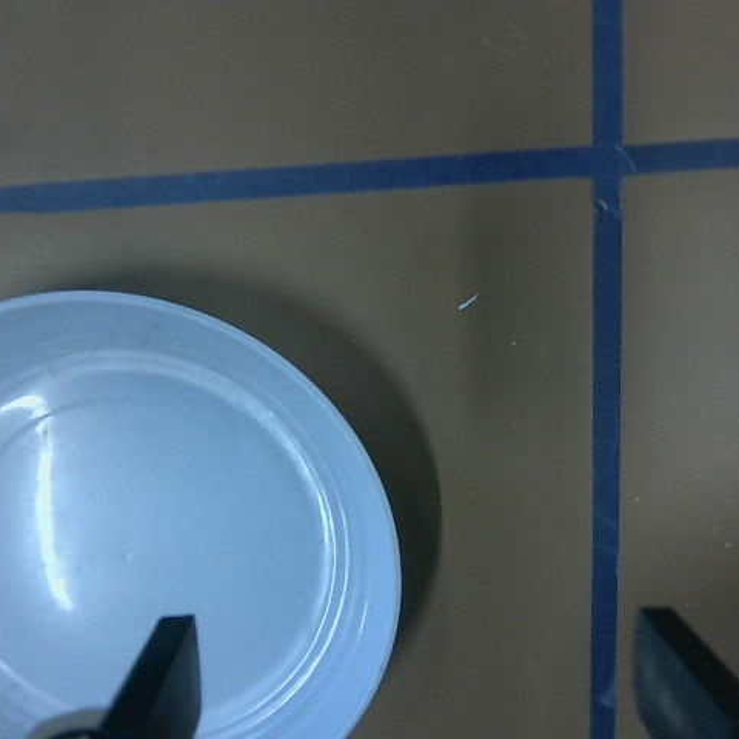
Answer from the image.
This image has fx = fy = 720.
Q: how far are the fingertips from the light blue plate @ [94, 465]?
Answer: Estimated at 5.8 in.
